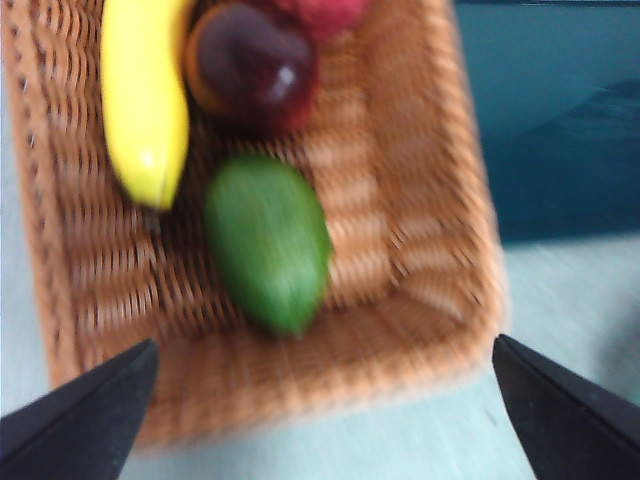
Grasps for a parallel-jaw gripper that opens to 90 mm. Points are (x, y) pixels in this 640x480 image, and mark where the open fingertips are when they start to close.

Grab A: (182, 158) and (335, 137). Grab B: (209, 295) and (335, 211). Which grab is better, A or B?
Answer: B

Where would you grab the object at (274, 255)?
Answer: [[188, 260], [343, 227]]

